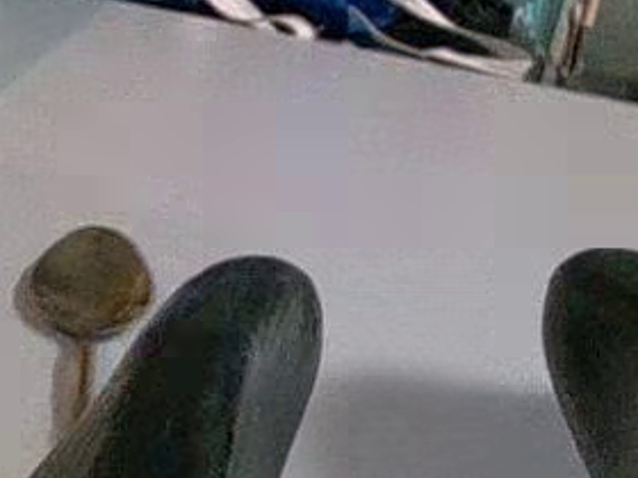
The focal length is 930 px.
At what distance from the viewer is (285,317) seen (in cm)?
9.4

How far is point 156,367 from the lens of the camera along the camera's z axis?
0.247 feet

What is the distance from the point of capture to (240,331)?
81 mm

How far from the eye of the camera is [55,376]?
0.257 metres

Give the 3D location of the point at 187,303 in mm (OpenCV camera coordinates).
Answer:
(-12, 6, 86)

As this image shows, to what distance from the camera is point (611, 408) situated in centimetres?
8.8

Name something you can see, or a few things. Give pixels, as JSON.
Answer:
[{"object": "spoon", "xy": [85, 287]}]

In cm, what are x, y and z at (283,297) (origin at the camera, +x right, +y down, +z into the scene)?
(-0.3, 0.6, 9.4)

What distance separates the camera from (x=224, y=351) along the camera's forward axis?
0.077m

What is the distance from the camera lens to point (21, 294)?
0.293m

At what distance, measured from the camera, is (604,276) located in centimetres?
9.4
